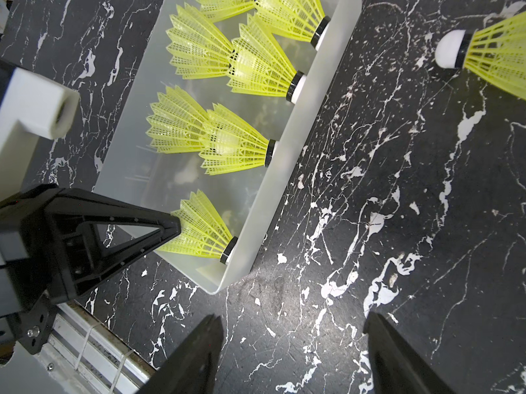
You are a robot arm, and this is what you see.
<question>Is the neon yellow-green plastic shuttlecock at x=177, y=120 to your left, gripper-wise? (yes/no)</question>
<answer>Yes.</answer>
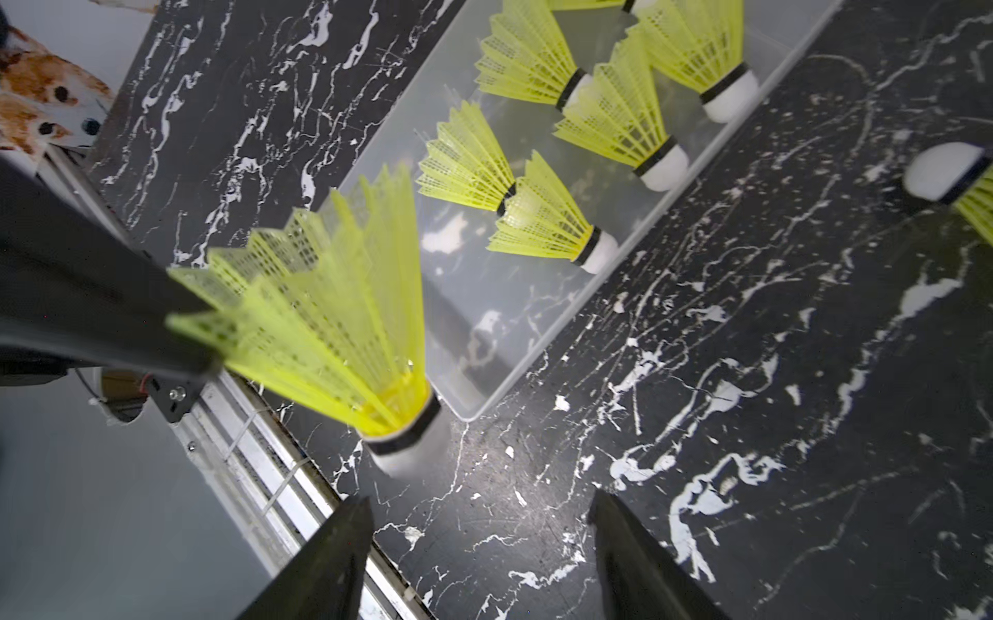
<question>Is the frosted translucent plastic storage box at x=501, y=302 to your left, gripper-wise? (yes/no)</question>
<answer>No.</answer>
